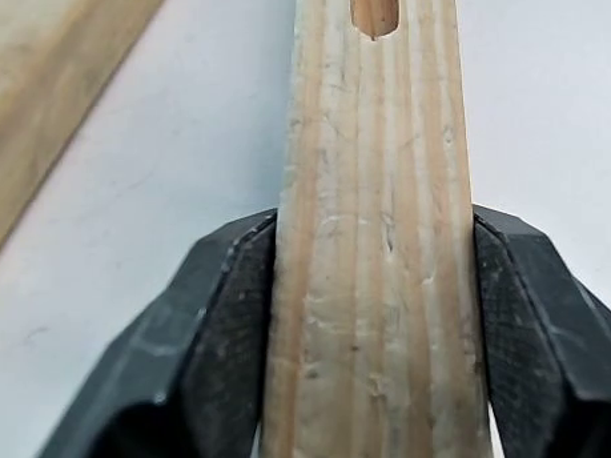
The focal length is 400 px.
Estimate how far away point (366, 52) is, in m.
0.098
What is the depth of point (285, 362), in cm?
7.4
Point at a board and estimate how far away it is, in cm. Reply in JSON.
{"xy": [377, 417], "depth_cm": 7.2}
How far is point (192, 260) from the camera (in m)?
0.069
